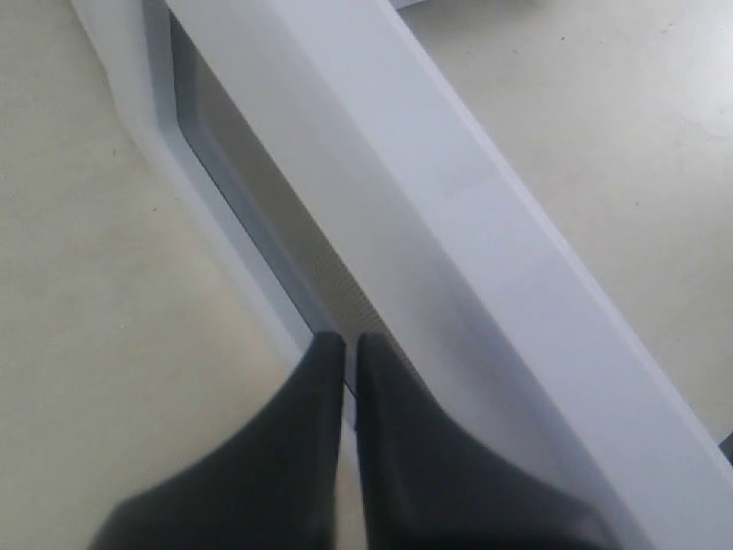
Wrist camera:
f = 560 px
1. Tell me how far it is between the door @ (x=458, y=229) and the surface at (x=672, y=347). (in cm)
38
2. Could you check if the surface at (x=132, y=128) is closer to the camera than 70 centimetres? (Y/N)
Y
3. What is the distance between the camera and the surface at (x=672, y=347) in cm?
43
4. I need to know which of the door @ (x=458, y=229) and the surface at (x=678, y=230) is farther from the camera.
surface at (x=678, y=230)
